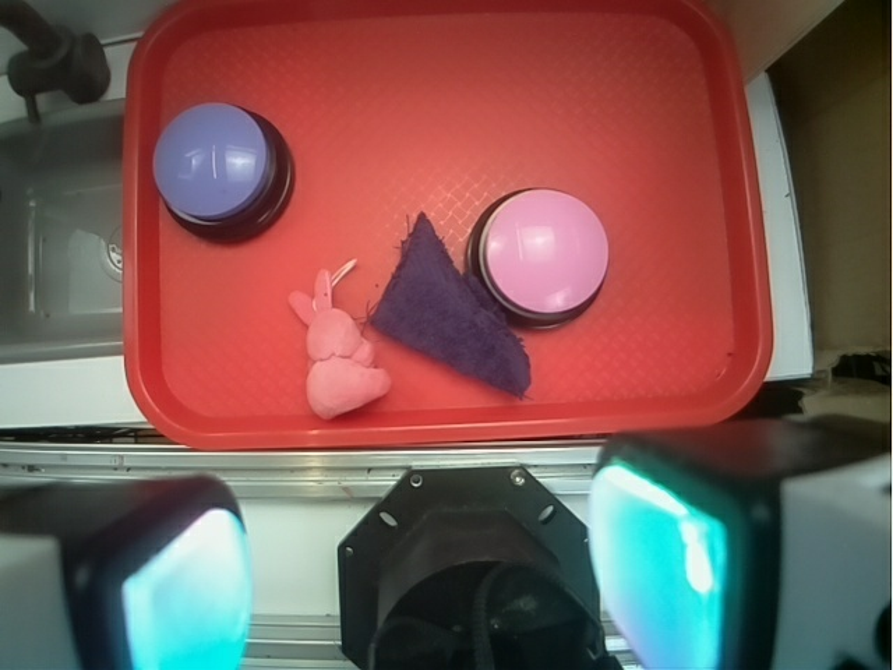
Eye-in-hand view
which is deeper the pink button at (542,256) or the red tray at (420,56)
the red tray
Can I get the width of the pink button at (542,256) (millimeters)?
78 millimeters
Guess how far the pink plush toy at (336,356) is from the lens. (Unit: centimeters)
27.3 centimeters
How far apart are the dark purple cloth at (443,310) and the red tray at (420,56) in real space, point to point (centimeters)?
18.2 centimeters
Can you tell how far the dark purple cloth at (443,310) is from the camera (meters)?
0.279 meters
